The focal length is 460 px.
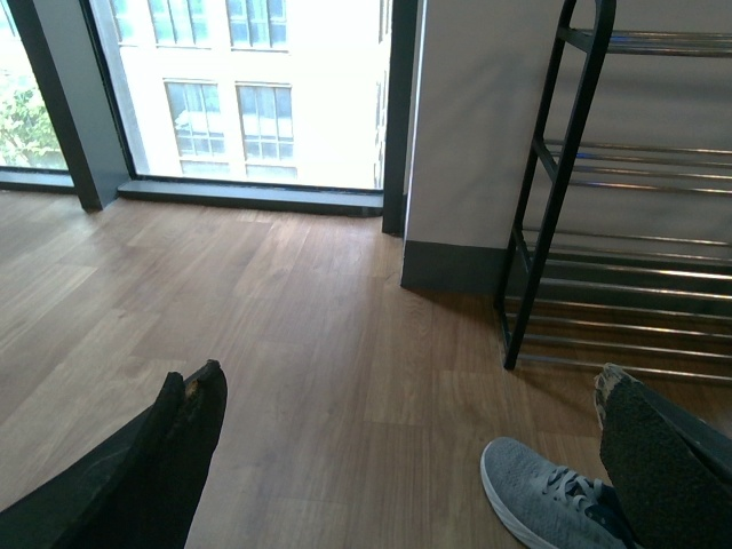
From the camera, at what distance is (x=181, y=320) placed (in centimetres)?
83.9

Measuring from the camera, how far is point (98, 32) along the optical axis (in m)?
1.140

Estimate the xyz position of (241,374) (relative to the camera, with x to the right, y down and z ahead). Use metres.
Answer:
(-0.197, 0.149, 0.725)

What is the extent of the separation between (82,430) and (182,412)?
2.317ft

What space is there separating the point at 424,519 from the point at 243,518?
0.218 m

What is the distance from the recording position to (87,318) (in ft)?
2.766

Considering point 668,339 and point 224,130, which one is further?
point 224,130

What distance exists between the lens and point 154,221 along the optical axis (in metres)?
1.160

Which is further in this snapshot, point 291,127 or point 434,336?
point 291,127

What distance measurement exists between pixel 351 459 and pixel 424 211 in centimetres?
47.4

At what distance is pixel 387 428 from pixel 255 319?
33.3 cm

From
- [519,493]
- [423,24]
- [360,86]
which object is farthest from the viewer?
[360,86]

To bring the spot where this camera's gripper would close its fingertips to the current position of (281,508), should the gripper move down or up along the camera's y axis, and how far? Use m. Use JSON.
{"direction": "down", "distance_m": 0.257}

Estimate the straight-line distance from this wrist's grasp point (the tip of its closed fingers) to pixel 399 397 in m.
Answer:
0.612

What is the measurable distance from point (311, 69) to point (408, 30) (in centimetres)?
48.7

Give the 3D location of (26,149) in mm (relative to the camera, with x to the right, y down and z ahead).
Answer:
(-1015, -394, 1354)

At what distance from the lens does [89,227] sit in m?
1.123

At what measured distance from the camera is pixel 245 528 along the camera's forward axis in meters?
0.533

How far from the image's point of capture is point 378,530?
537 mm

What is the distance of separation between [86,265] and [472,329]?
0.823 meters

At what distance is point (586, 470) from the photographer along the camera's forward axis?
602 millimetres

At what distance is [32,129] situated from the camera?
1316 mm

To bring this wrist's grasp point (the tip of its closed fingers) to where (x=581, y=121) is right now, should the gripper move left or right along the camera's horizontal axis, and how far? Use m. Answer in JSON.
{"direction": "right", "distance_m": 0.233}

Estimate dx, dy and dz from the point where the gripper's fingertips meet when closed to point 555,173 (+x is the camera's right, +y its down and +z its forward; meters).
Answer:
(0.226, -0.154, 0.461)

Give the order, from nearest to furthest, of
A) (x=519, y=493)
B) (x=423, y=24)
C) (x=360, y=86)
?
(x=519, y=493) < (x=423, y=24) < (x=360, y=86)

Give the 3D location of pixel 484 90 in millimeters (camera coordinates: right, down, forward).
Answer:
(184, -295, 705)

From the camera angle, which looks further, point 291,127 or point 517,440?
point 291,127
